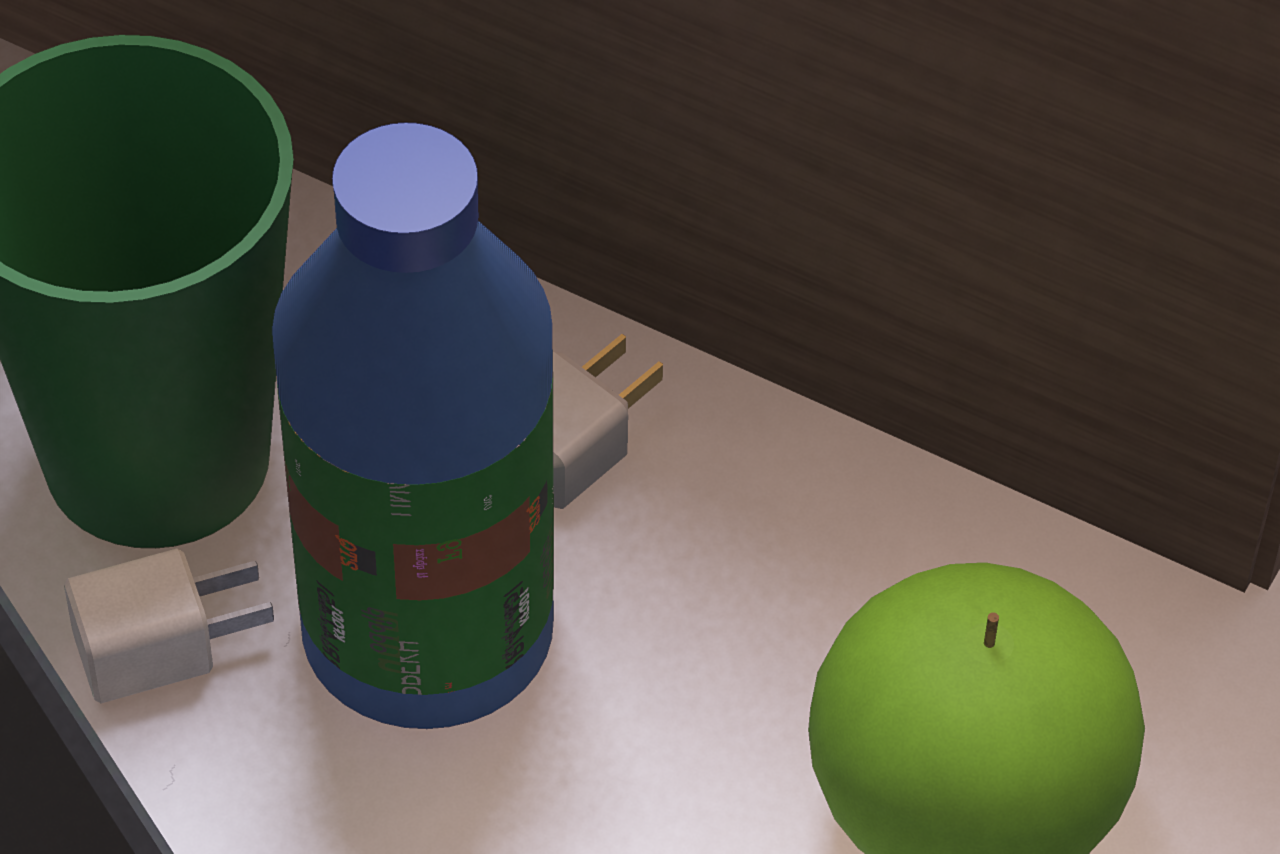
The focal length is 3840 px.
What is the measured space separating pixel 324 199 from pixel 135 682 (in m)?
0.161

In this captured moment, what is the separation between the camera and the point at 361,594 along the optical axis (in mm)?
871

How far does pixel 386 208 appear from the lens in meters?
0.793

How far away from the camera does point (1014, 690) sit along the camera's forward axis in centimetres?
83.9

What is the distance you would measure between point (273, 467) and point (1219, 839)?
0.250 m

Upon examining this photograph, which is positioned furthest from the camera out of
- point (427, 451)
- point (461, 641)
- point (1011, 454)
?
point (1011, 454)

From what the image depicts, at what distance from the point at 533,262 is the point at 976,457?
12.7 centimetres

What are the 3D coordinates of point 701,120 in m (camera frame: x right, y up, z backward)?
(0.015, 0.073, -0.913)

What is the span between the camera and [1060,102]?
0.844m

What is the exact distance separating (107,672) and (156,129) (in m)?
0.129

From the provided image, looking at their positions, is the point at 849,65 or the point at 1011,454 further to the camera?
the point at 1011,454

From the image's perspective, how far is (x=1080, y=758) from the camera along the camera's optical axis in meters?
0.841

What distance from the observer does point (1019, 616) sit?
0.850 metres

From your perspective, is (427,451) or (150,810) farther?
(150,810)

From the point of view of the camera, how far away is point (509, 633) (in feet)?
2.930

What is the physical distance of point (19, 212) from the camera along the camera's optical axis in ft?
2.986

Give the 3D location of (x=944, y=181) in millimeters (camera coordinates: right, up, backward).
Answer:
(70, 56, -884)
